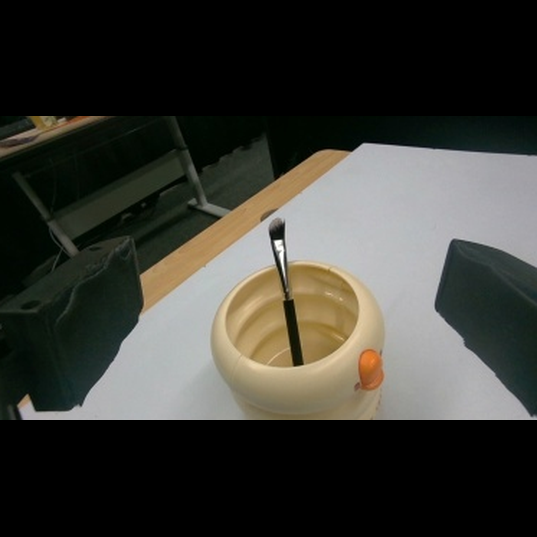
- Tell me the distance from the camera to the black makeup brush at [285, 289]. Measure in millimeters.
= 203
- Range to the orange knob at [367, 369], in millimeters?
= 153
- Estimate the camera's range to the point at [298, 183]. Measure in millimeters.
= 563
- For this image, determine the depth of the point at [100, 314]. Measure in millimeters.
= 72
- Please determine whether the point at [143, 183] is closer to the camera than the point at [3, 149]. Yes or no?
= no
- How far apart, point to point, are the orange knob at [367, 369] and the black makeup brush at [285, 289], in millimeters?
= 71
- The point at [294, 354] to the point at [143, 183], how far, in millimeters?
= 1707
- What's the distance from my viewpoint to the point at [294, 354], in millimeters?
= 203
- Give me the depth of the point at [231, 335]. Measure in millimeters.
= 200
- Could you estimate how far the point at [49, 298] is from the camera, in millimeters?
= 61
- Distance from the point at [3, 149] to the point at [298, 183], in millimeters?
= 892
